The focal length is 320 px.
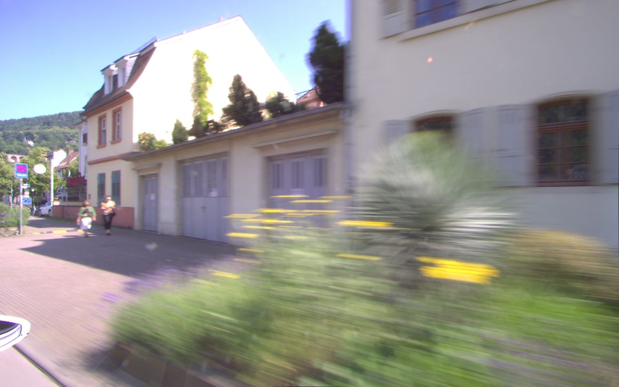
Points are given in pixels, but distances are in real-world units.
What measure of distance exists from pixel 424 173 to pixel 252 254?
705 centimetres

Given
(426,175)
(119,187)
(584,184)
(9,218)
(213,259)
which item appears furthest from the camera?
(119,187)

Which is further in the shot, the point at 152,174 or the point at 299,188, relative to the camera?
the point at 152,174

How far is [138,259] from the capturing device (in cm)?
814

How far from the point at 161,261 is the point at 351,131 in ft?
18.5

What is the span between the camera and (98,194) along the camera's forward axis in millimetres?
20367

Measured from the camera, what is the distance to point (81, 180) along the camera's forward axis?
107 ft

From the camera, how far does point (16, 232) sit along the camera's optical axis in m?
14.4

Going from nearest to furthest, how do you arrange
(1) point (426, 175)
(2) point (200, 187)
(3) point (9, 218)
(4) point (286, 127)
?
(1) point (426, 175) < (4) point (286, 127) < (2) point (200, 187) < (3) point (9, 218)

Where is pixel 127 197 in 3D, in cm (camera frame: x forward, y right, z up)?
(1763, -1016, 8)

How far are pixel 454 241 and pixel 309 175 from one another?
6.44 metres

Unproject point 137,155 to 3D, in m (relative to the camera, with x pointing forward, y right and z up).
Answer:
(15.38, -8.38, 2.06)

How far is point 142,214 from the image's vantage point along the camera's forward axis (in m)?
16.6

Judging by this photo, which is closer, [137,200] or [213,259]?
[213,259]

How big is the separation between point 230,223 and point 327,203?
13.9 ft

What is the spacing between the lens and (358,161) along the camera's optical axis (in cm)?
751

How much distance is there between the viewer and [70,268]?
271 inches

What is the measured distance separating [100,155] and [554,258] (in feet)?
76.9

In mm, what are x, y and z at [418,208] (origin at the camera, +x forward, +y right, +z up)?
(2555, 874, -73)

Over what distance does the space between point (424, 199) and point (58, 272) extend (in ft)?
24.3

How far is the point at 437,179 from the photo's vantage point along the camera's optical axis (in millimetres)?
2624

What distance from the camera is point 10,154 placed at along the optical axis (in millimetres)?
53637

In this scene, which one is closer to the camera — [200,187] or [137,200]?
[200,187]
